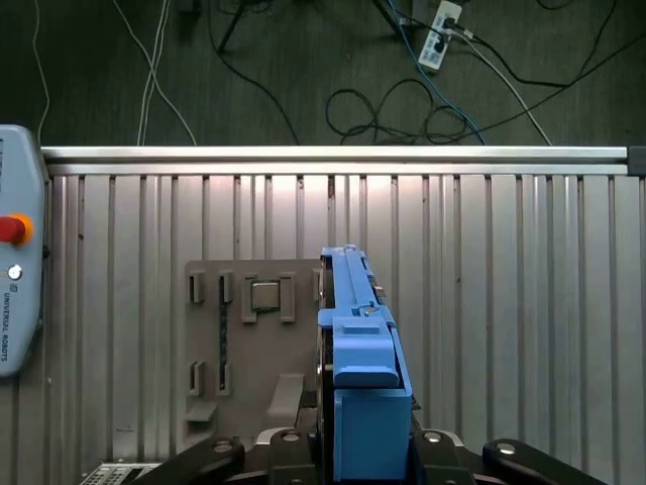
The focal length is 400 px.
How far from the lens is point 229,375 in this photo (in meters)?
0.479

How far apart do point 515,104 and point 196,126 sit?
1073 mm

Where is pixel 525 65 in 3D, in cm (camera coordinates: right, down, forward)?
(69.1, -61.4, 133.8)

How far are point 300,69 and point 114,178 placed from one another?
988mm

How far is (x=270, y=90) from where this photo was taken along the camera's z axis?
1.332 m

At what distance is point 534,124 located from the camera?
1.336 metres

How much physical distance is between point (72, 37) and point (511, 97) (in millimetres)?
1524

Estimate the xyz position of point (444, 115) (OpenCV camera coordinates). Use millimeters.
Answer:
(414, -439, 1334)

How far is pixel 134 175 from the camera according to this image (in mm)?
505

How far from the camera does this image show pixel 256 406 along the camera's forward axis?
1.615 feet

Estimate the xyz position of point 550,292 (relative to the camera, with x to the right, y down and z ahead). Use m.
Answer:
(0.291, 0.057, 0.503)

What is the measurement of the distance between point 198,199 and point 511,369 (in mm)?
448

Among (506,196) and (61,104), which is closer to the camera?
(506,196)

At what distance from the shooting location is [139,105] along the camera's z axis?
1.349 meters

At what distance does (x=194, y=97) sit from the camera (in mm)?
1337

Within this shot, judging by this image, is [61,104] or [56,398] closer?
[56,398]

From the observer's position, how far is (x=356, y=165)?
506 millimetres

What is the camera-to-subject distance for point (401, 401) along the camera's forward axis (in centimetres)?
10.5

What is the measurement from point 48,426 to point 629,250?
76.5cm

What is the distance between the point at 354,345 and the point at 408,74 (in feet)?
4.576

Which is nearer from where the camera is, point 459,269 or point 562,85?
point 459,269
